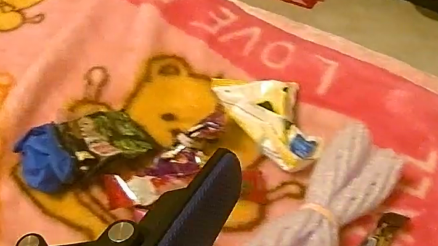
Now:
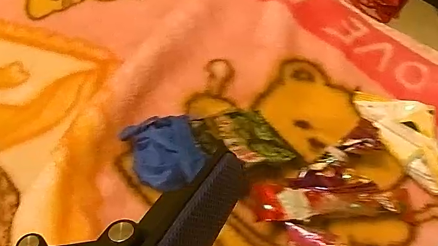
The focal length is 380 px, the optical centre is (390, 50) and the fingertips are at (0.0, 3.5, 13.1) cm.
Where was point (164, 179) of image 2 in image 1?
[40, 179]
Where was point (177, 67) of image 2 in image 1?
[61, 80]
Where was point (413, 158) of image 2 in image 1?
[264, 137]
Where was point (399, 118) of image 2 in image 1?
[256, 99]
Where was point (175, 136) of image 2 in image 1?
[47, 141]
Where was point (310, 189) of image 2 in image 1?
[157, 175]
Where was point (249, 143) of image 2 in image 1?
[110, 140]
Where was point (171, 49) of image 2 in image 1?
[55, 64]
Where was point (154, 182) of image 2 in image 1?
[33, 183]
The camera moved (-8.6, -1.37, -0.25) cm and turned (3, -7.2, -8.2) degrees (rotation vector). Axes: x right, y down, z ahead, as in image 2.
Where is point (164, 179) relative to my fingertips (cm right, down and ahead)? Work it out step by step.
Match in image 1: (40, 179)
Lens distortion: too large to triangulate
Depth by eye ≈ 18.1 cm
Right of the camera ≈ -13.0 cm
Down from the camera ≈ 7.4 cm
Offset = (right, down, depth) - fingertips = (-13.0, 7.4, 18.1) - (0.0, 3.5, 13.1) = (-13.0, 3.9, 5.0) cm
Between the fingers? no
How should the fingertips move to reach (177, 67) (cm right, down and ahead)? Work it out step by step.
Match in image 1: (61, 80)
Lens distortion: too large to triangulate
Depth by eye ≈ 27.9 cm
Right of the camera ≈ -17.7 cm
Down from the camera ≈ 1.5 cm
Offset = (right, down, depth) - fingertips = (-17.7, 1.5, 27.9) - (0.0, 3.5, 13.1) = (-17.7, -2.0, 14.8) cm
Between the fingers? no
